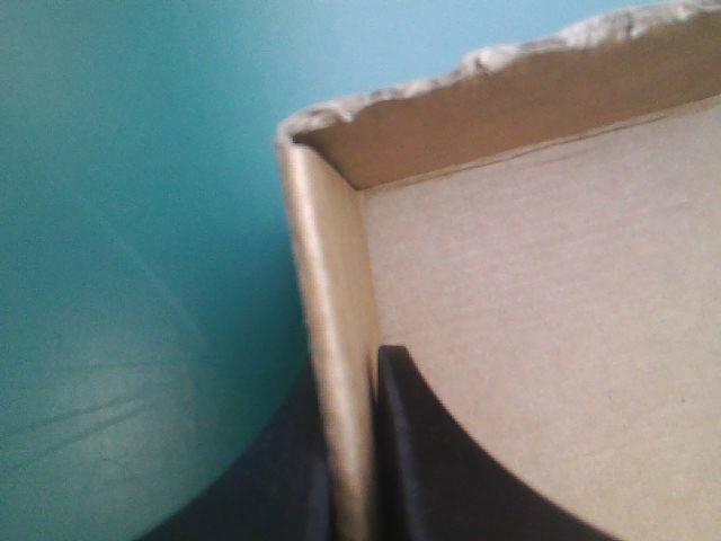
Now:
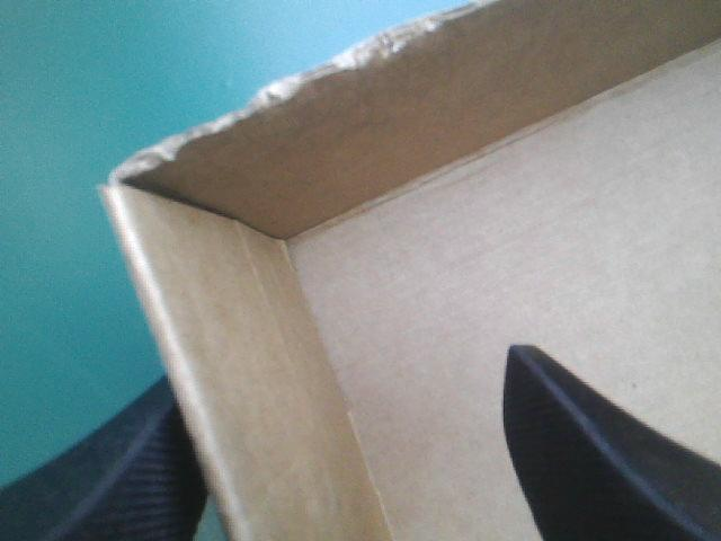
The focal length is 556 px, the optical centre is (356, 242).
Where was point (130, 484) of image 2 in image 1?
on the gripper
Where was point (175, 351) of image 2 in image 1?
moved
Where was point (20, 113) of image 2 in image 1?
out of view
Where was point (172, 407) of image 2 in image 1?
on the gripper
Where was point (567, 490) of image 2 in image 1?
on the gripper
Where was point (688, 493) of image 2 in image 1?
on the gripper
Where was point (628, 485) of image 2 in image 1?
on the gripper
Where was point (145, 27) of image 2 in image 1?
out of view
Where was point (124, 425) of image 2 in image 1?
on the gripper
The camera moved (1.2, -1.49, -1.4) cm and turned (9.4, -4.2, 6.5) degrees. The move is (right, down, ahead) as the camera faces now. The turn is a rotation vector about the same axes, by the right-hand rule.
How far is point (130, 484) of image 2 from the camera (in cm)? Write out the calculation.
Match in image 1: it moves with the camera, so can't triangulate
Estimated depth ≈ 7.7 cm
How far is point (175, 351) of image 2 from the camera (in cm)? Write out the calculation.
Match in image 1: it moved, so can't triangulate
Estimated depth ≈ 9.3 cm
